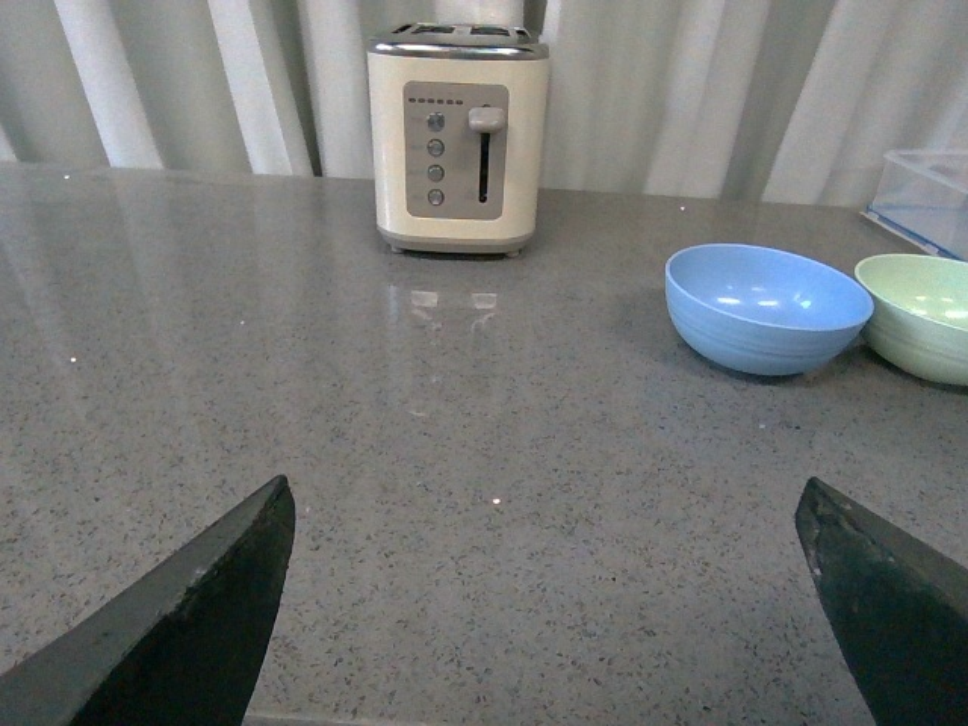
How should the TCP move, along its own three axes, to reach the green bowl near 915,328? 270 millimeters to the right, 99 millimeters down and 269 millimeters forward
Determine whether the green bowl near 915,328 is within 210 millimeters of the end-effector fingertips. no
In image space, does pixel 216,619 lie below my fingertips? yes
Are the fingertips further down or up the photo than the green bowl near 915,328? down
